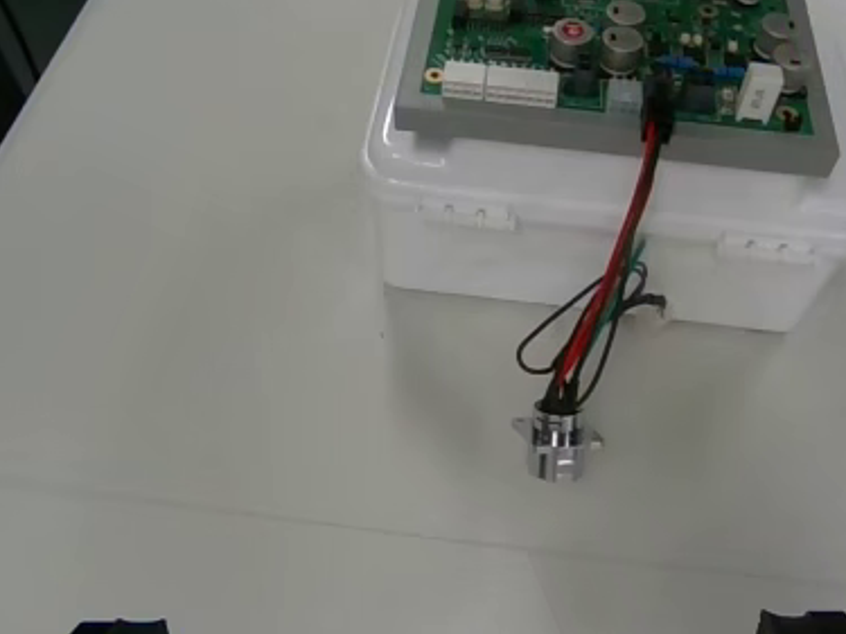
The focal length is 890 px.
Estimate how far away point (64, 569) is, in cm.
39.2
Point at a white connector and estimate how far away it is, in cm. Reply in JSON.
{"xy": [501, 84], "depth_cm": 38.2}
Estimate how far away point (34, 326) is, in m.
0.47
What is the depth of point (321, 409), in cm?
44.7
